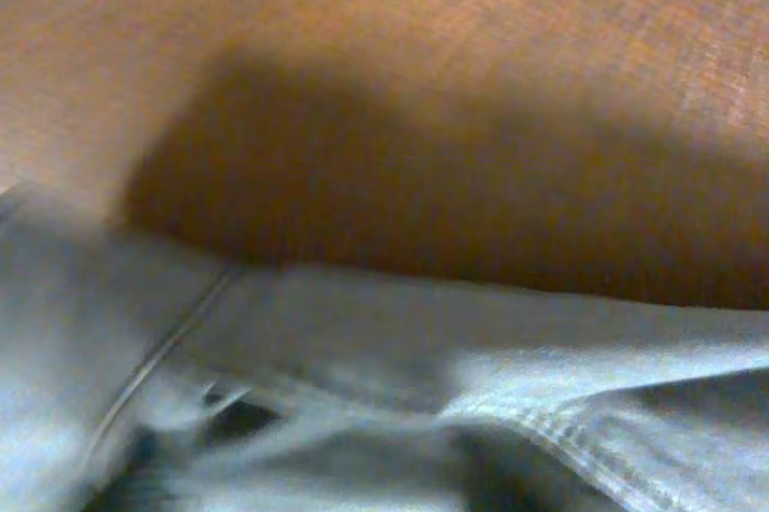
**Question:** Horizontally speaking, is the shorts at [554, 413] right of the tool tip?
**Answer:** Yes

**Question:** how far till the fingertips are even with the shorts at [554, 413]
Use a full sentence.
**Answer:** The fingertips would come level with the shorts at [554, 413] after a forward move of 1.6 inches.

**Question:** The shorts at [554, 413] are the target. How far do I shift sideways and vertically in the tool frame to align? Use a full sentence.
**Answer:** To line the gripper up with the shorts at [554, 413] in its own frame, it should move 2.3 inches right and 1.0 inches down.

